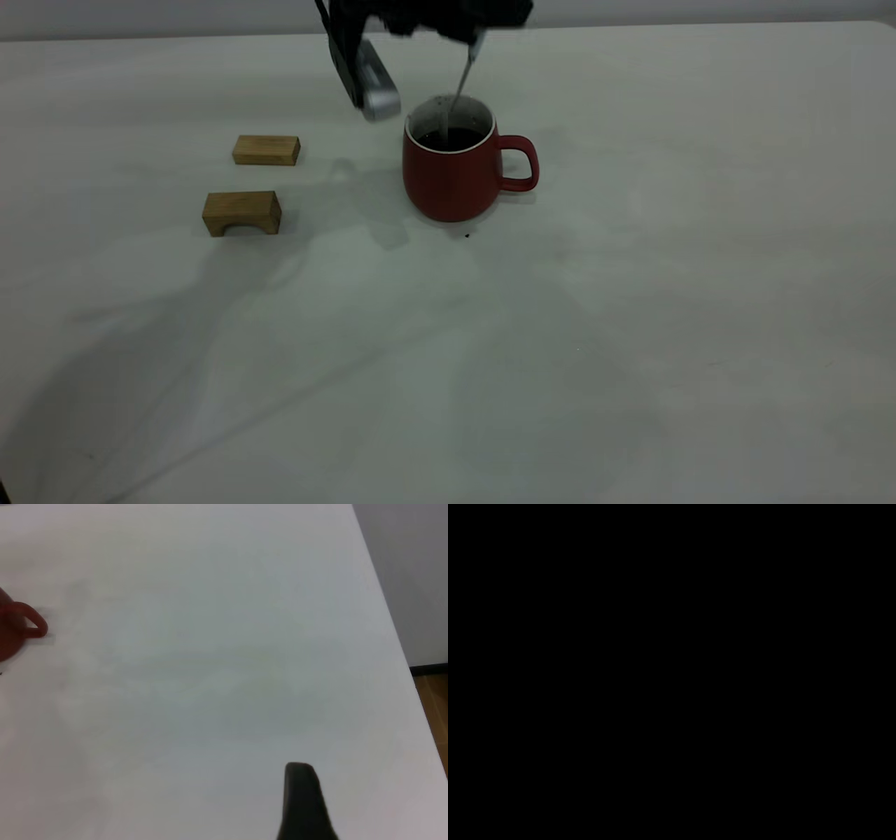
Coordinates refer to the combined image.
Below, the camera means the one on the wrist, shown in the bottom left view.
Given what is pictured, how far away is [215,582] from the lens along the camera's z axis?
2.053 ft

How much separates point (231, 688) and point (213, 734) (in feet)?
0.21

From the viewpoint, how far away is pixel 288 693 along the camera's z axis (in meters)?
0.54

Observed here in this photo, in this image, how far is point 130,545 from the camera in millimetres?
664

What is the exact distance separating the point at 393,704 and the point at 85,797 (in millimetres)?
379

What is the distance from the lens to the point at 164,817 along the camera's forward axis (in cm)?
46.3

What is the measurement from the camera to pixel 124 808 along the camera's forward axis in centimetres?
46.8

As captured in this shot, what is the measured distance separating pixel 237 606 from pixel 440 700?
1312mm

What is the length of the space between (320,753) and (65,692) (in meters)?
0.32

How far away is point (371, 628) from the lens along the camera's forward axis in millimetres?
583

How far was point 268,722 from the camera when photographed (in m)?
0.52

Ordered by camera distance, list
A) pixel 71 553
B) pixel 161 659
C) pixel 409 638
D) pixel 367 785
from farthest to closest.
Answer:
pixel 409 638 → pixel 71 553 → pixel 161 659 → pixel 367 785

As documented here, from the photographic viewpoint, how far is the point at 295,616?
1.951 feet

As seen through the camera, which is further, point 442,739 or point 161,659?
point 442,739

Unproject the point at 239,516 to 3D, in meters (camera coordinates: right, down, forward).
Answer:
(0.032, -0.259, 0.695)

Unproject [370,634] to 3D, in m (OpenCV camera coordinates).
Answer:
(0.203, -0.056, 0.579)

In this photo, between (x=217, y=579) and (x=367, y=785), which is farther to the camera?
(x=217, y=579)

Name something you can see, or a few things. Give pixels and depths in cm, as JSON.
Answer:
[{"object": "red cup", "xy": [18, 630], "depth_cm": 55.1}]
